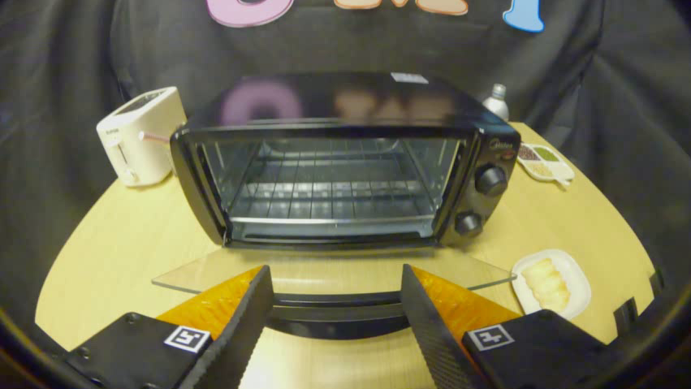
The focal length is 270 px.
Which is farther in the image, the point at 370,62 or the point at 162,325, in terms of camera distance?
the point at 370,62

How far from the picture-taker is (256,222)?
11.75 inches

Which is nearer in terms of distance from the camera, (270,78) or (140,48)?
(270,78)

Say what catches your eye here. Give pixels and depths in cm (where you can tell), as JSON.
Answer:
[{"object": "white toaster", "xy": [139, 136], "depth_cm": 34.1}, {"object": "black toaster oven", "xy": [346, 157]}, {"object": "metal bottle", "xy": [497, 101], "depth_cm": 41.5}, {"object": "small white plate", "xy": [577, 291]}]

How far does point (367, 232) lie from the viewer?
0.30 m

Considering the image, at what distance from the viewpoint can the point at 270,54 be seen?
56.7 cm

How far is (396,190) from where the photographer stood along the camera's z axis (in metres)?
0.35

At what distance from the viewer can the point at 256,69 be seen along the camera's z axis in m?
0.60

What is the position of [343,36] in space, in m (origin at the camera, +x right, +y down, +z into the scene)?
(-0.006, -0.437, 0.541)

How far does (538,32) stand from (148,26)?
1148mm

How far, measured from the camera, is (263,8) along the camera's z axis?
471mm

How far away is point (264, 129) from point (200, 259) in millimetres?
231

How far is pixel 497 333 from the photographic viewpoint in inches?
2.63

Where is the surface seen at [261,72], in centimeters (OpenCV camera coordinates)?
(-22.4, -36.2, 60.4)

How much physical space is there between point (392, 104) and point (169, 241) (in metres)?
0.36

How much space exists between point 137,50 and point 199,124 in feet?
2.32

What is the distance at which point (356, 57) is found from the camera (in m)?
0.58

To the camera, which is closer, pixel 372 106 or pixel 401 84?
pixel 372 106
